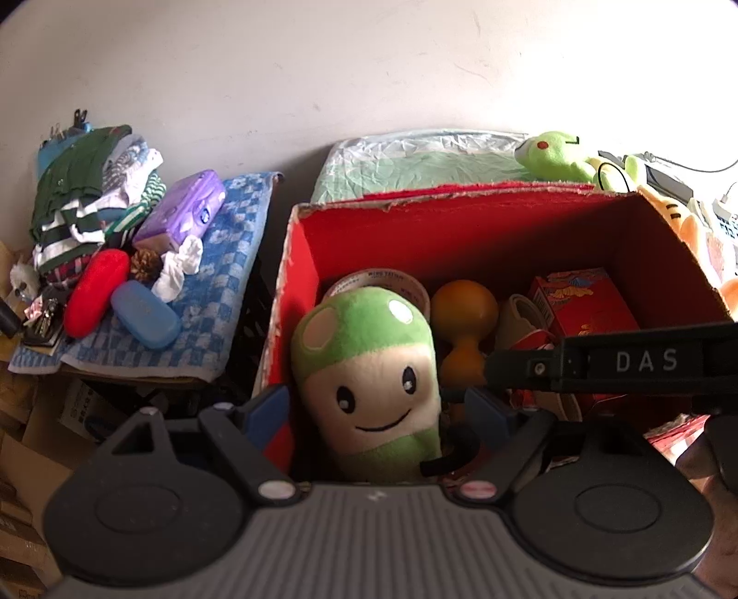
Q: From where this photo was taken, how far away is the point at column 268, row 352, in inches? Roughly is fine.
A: approx. 6 inches
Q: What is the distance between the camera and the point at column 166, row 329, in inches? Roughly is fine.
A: approx. 13 inches
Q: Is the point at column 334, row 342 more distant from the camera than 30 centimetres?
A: no
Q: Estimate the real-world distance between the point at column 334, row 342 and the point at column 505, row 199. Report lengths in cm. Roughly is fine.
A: approx. 16 centimetres
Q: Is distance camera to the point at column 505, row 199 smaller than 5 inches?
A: no
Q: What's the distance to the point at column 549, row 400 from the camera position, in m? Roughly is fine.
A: approx. 0.21 metres
